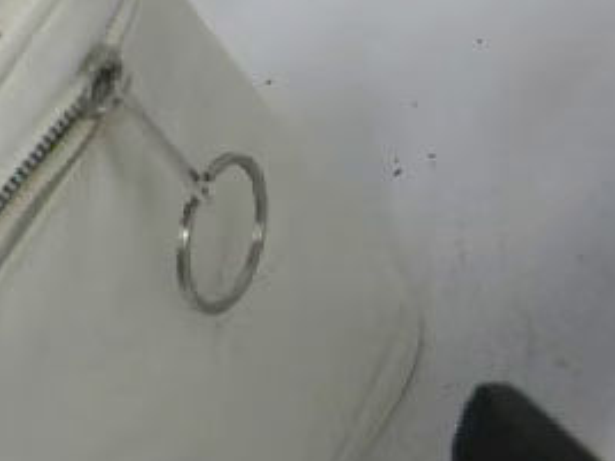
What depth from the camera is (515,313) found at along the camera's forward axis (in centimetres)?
30.8

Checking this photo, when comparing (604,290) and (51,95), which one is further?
(604,290)

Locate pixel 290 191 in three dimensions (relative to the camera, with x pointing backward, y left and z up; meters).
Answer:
(-0.261, 0.004, 0.009)

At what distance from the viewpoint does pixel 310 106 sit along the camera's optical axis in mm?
383

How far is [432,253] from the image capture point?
33.0 cm

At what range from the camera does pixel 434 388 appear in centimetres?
30.6

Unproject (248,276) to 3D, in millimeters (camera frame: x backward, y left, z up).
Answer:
(-247, 13, -10)

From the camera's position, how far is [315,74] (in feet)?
1.282

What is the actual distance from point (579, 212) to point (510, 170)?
0.026 metres

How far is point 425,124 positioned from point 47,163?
0.185m

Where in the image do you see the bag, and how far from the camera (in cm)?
(173, 455), 24.2 cm

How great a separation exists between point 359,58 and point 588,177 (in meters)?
0.099

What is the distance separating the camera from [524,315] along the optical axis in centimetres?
30.7

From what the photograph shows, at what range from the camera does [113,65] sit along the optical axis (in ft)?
0.643

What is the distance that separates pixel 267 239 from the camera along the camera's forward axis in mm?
252

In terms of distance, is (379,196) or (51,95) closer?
(51,95)

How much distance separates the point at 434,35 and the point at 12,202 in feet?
0.705
